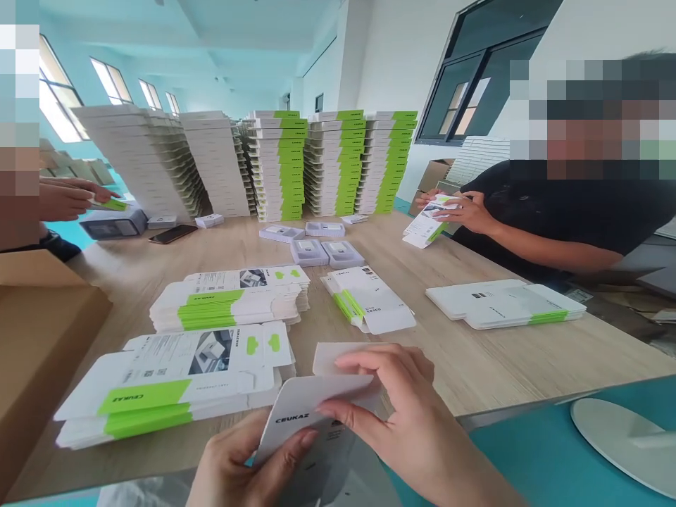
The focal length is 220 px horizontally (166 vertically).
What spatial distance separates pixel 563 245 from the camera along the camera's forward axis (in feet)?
2.11

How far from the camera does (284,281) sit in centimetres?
40.7

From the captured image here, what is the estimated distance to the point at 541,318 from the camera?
1.643ft

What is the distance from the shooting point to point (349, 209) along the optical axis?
956 millimetres

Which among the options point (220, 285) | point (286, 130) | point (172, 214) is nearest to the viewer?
point (220, 285)

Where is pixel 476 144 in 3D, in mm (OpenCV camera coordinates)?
(1104, -1180, 1986)

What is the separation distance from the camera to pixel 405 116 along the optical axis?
2.484ft

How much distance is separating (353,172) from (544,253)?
63.2 cm

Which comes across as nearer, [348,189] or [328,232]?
[328,232]

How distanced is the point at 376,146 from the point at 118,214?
955mm

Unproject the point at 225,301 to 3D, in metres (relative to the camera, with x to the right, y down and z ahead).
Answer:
(-0.179, 0.103, 0.325)

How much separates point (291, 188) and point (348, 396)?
0.77 m

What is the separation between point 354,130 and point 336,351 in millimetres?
851

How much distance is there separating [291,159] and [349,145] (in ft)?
0.70

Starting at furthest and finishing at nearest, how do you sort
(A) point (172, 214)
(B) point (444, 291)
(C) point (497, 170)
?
(C) point (497, 170) > (A) point (172, 214) > (B) point (444, 291)

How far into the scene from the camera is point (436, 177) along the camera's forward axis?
7.657 ft

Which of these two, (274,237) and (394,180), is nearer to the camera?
(274,237)

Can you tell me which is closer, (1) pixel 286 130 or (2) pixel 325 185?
(1) pixel 286 130

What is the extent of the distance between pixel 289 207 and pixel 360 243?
33.6cm

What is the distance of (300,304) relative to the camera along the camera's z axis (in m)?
0.39

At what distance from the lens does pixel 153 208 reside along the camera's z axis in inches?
27.63

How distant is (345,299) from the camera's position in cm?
44.1

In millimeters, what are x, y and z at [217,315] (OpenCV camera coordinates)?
(-192, 132, 324)
